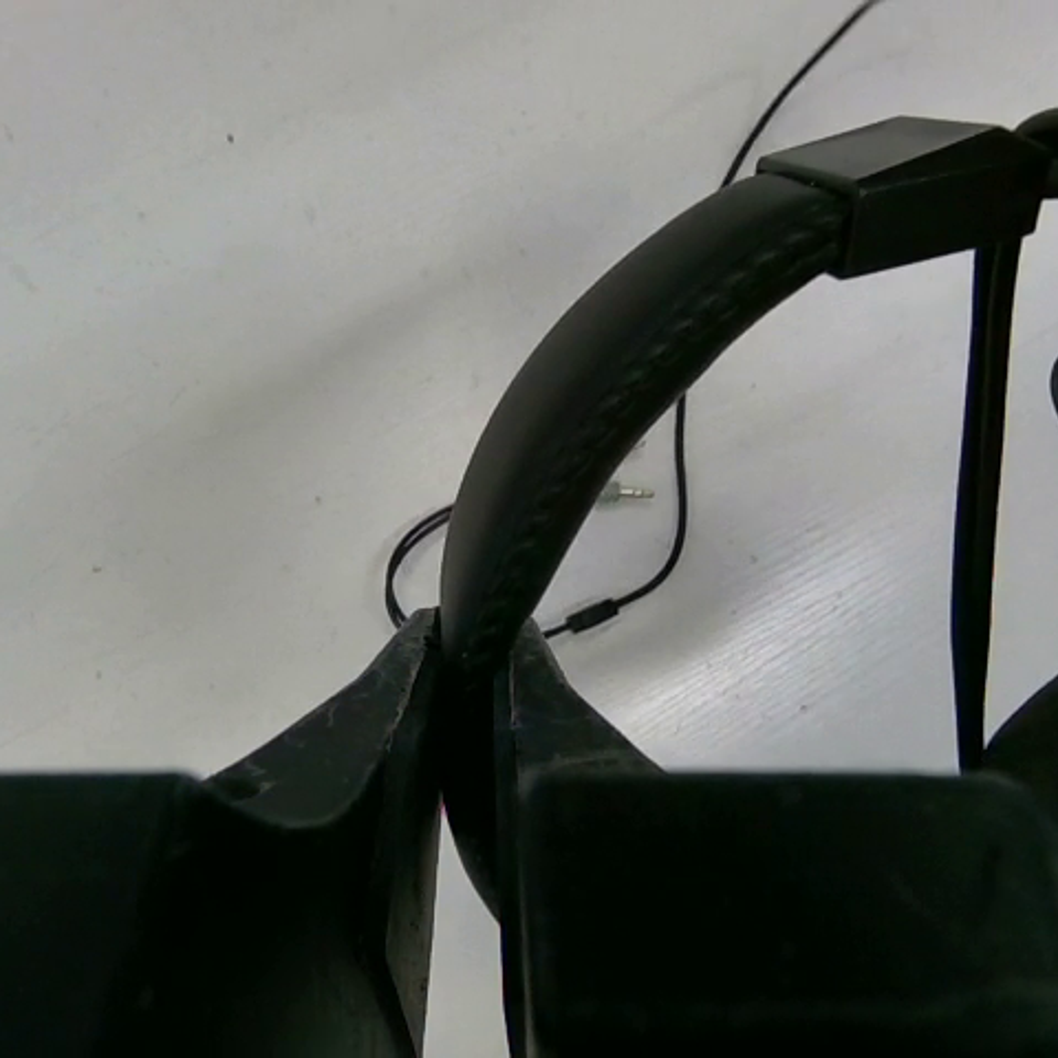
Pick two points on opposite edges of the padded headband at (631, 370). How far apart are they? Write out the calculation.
Real span: about 7.0 cm
Edges: (441, 599), (791, 179)
Span in pixels = sqrt((791 - 441)^2 + (599 - 179)^2) = 547 px
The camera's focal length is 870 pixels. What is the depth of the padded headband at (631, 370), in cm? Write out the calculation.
Depth = focal length * real span / span in pixels = 870 * 7.0 / 547 = 11.1 cm
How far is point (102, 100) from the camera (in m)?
0.354
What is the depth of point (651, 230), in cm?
36.2
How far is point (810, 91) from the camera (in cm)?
36.5
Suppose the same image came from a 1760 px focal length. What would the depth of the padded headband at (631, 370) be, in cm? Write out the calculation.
Depth = focal length * real span / span in pixels = 1760 * 7.0 / 547 = 22.5 cm
